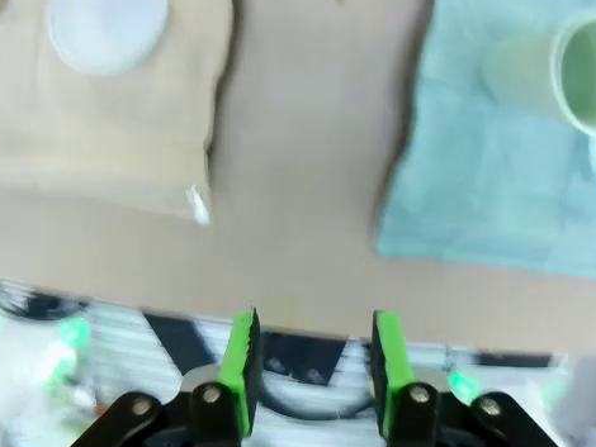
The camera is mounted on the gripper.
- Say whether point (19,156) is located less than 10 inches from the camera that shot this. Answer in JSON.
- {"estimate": false}
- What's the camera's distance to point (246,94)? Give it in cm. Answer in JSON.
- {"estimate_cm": 42.9}
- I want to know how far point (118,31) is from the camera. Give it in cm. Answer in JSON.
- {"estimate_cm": 35.8}
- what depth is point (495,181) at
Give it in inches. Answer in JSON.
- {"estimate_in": 17.6}
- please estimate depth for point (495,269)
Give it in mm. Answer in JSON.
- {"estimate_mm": 488}
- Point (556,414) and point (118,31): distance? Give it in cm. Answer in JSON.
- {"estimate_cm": 213.2}
